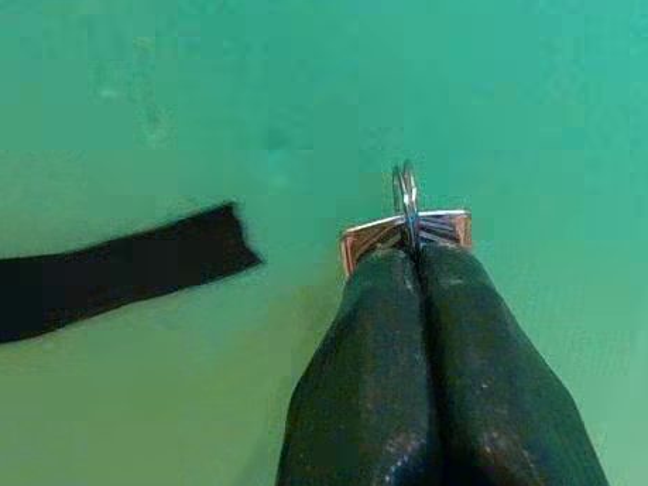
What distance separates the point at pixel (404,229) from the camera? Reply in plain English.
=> The depth is 4.4 inches.
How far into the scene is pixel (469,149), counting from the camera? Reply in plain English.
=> Maybe 4.5 inches.
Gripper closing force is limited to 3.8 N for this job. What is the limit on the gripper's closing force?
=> 3.8 N
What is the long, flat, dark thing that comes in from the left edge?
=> It looks like a black strip or strap.
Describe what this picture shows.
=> Two dark gripper fingers are at a small coppery and silver item with metal loops, over a green surface with a dark strip lying on the left.
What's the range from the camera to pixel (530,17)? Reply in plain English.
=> Roughly 4.2 inches.
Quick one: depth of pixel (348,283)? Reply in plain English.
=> Pixel (348,283) sits about 3.8 inches away.
